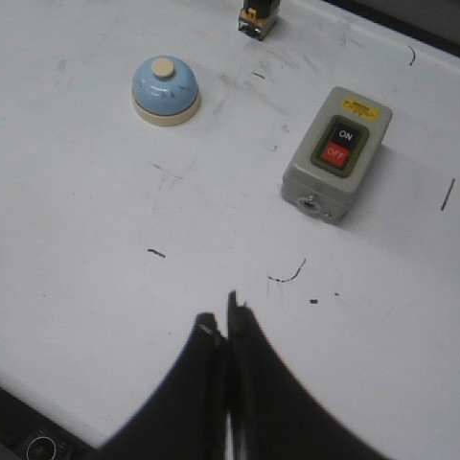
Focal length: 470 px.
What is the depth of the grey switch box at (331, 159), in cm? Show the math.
Actual size: about 10.8 cm
Edges: (306, 212), (362, 95)
Size in pixels = sqrt((362 - 306)^2 + (212 - 95)^2) = 130 px
Depth = focal length * actual size / size in pixels = 470 * 10.8 / 130 = 39.0 cm
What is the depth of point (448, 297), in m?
0.38
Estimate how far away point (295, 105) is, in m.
0.45
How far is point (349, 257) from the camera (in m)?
0.39
